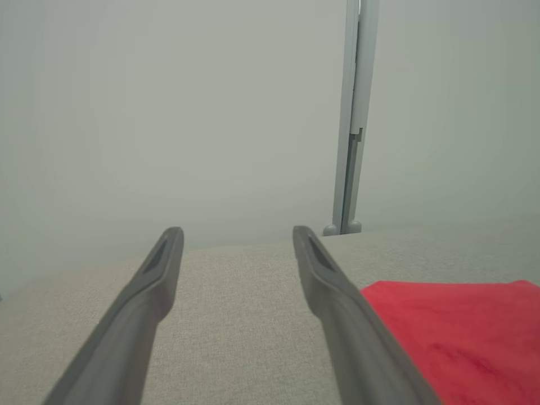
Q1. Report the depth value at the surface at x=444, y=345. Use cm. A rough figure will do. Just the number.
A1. 22

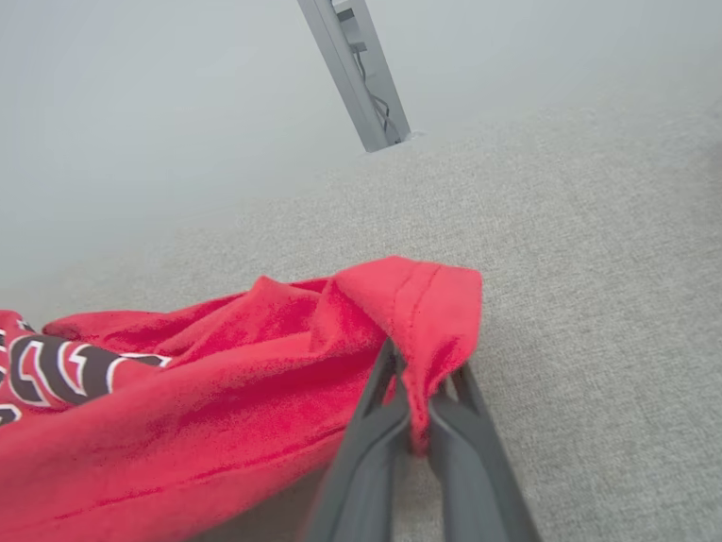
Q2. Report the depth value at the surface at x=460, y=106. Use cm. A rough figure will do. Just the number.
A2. 65

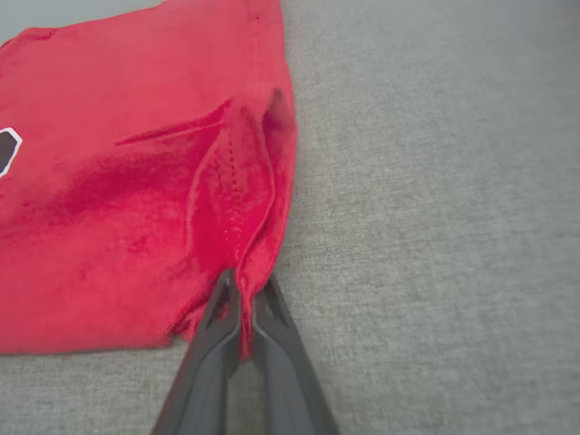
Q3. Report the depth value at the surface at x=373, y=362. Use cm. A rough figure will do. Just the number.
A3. 9

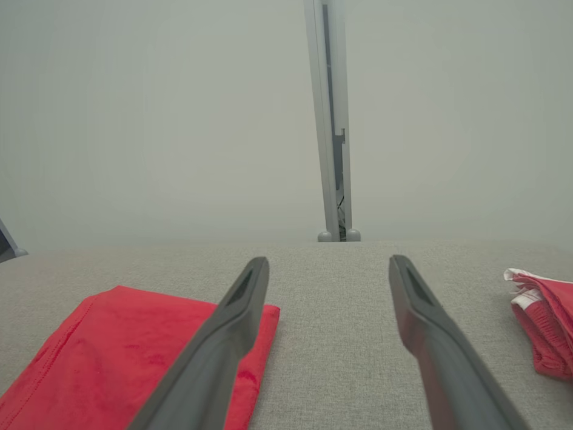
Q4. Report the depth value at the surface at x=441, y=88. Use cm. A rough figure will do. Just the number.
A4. 63

